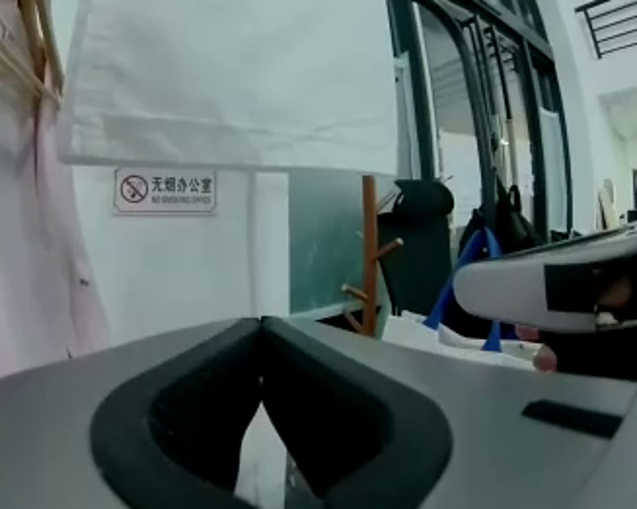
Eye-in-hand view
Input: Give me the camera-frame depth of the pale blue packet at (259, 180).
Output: Not in the image
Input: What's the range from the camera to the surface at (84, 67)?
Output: 193 mm
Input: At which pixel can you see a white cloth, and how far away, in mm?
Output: (223, 59), 261 mm
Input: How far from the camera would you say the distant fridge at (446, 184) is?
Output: Distant fridge not found
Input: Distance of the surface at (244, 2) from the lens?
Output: 252 mm
